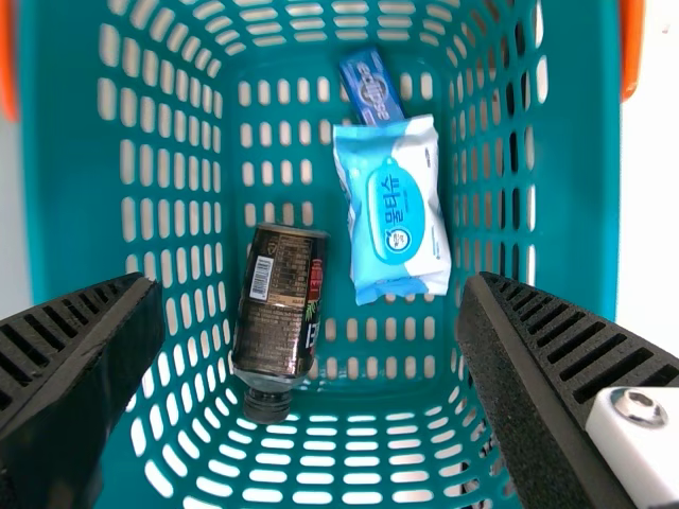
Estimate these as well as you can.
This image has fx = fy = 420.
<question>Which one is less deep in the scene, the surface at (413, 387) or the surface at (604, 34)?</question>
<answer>The surface at (604, 34)</answer>
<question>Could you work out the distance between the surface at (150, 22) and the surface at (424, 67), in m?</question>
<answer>Roughly 0.218 m</answer>
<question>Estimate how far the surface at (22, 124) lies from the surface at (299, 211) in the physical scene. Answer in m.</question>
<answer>Roughly 0.227 m</answer>
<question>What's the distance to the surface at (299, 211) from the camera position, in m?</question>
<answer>Roughly 0.381 m</answer>
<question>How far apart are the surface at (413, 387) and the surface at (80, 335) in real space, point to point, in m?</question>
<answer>Roughly 0.343 m</answer>
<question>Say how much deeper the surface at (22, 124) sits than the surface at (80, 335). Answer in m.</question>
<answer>Roughly 0.093 m</answer>
